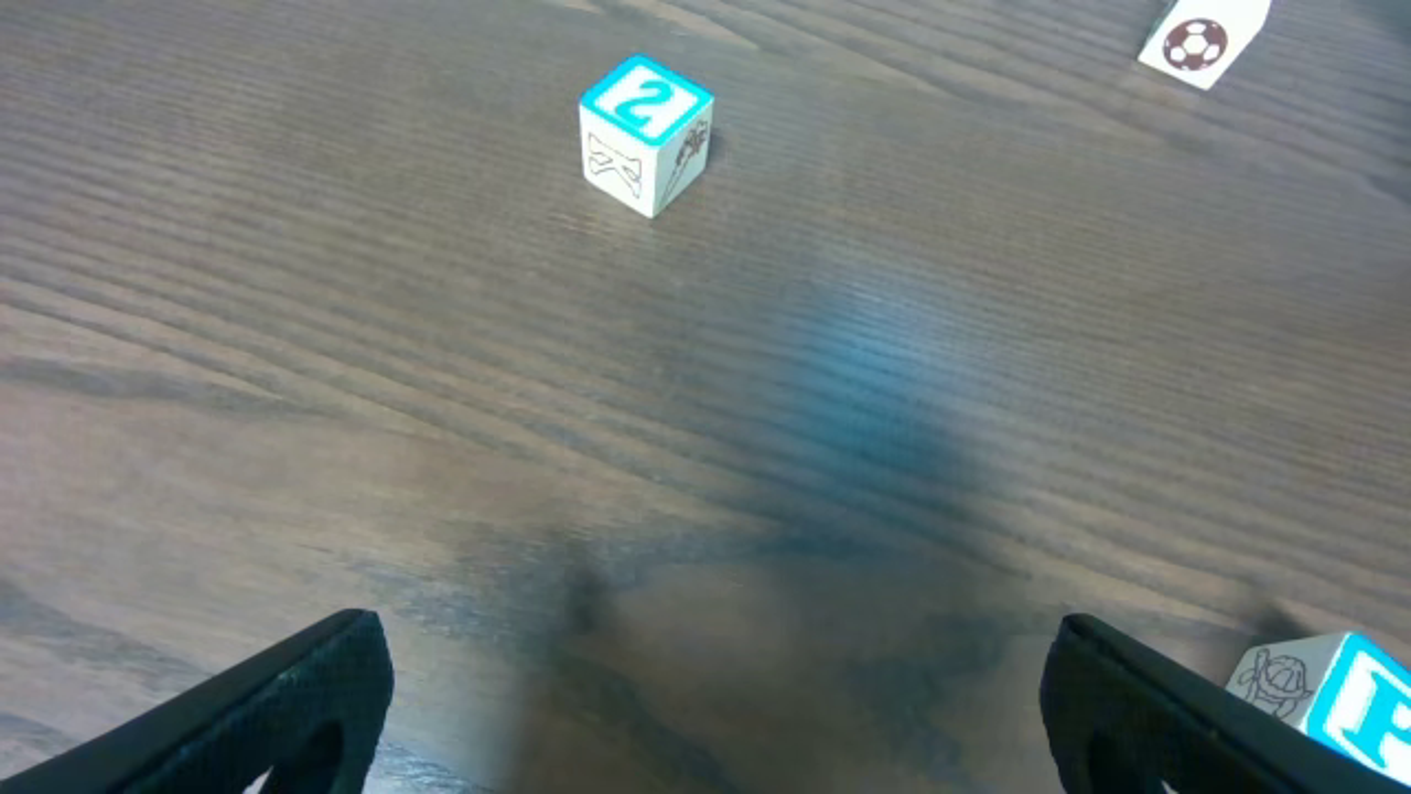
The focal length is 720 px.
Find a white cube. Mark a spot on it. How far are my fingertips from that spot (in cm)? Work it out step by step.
Where the fingertips would meet: pixel (704, 651), depth ≈ 9.5 cm
White cube: pixel (644, 111), depth ≈ 20.6 cm
Ahead = object depth - fingertip depth = 20.6 - 9.5 = 11.1 cm
Right of the fingertips ≈ -1.8 cm
Down from the fingertips ≈ -11.6 cm
Straight-line distance = √(ahead² + right² + down²) = √(11.1² + (-1.8)² + (-11.6)²) = 16.2 cm
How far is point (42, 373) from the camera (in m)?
0.186
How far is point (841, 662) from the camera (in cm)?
17.3
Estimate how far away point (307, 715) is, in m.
0.078
